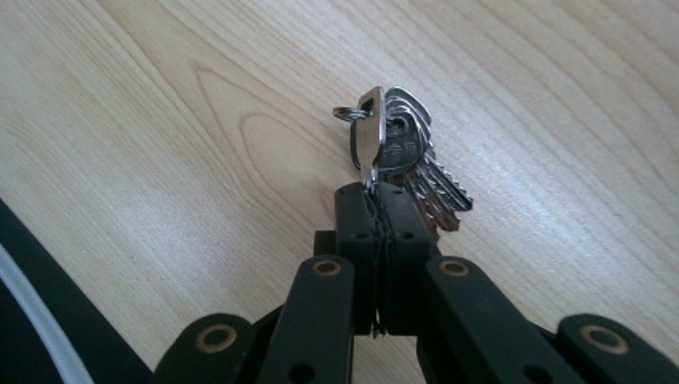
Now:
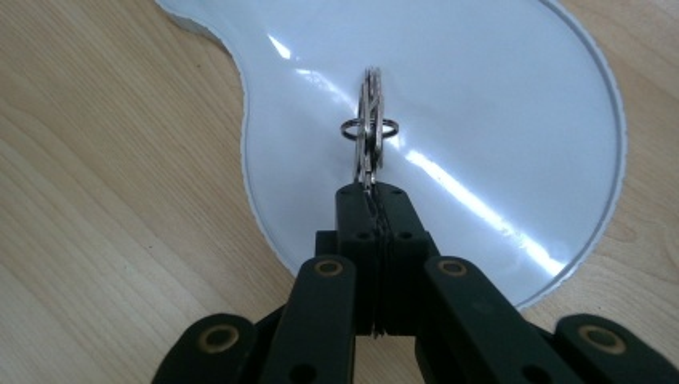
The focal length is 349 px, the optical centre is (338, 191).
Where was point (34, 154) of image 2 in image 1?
out of view
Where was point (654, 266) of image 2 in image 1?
out of view
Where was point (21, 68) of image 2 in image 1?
out of view
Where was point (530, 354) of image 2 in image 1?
on the gripper
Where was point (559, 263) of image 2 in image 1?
out of view
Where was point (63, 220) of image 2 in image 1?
out of view
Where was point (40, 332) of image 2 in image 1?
out of view
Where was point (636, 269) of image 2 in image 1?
out of view
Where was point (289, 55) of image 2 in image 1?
out of view
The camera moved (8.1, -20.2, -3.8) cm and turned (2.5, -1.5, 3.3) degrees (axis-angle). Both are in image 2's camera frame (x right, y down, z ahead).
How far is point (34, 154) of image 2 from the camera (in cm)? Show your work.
Same point in image 1: out of view, so can't triangulate
Depth ≈ 19.9 cm
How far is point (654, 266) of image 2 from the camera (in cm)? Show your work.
Same point in image 1: out of view, so can't triangulate
Depth ≈ 15.3 cm
